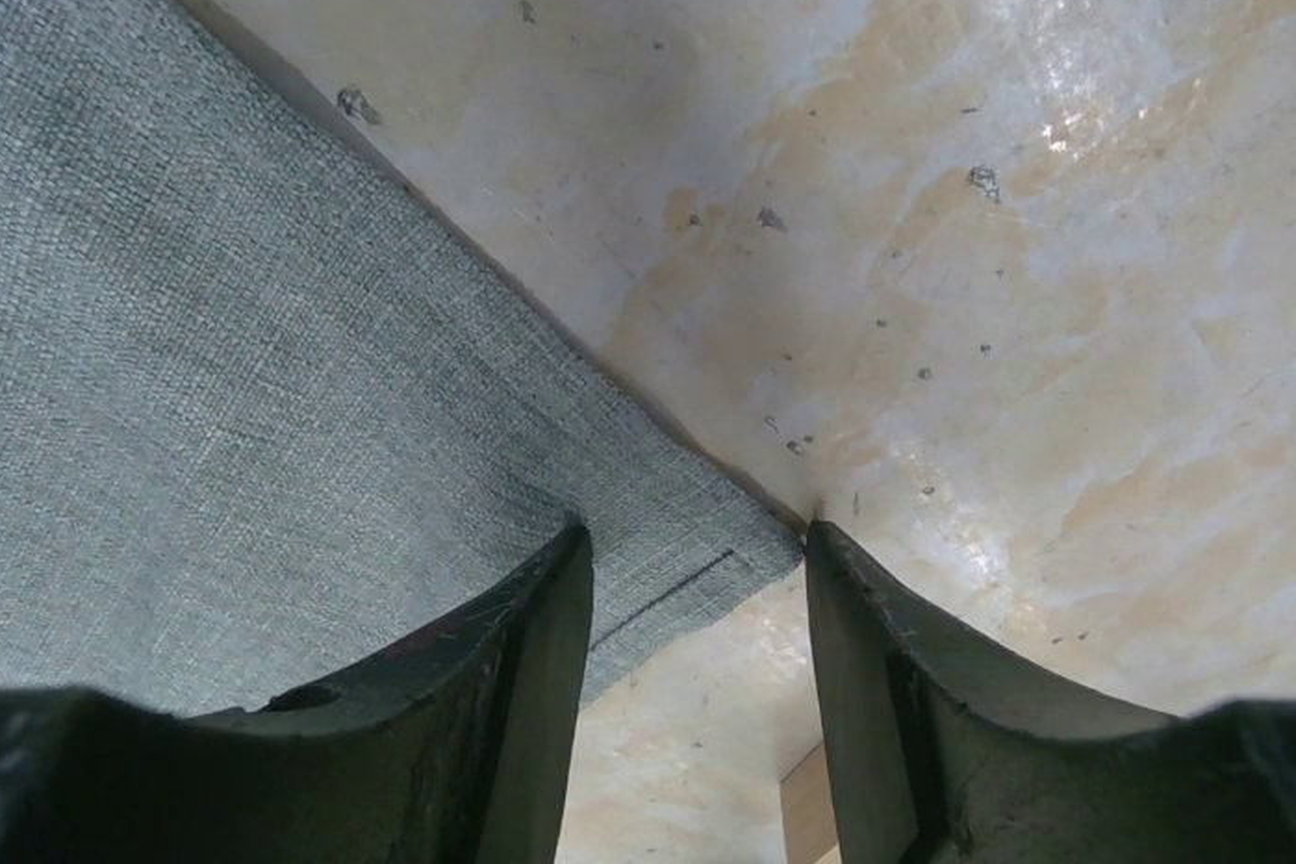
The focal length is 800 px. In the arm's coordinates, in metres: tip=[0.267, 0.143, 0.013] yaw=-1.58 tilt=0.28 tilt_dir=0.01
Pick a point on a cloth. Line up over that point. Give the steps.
Cloth: at (273, 427)
Spot straight below the gripper: (696, 533)
Offset right in the image: about -0.070 m
Offset up in the image: about 0.024 m
Image right, in the arm's axes = (cos(yaw), sin(yaw)) = (cos(-1.58), sin(-1.58)) = (-0.009, -1.000)
Image up, in the arm's axes = (-sin(yaw), cos(yaw)) = (1.000, -0.009)
Move = offset right * image right + offset up * image up = -0.070 * (-0.009, -1.000) + 0.024 * (1.000, -0.009) = (0.025, 0.070) m
Goal = tip + move = (0.267, 0.143) + (0.025, 0.070) = (0.292, 0.213) m
Length of the move = sqrt(0.025^2 + 0.070^2) = 0.074 m
Already lined up (within 0.02 m)? 0.074 >= 0.02, so no
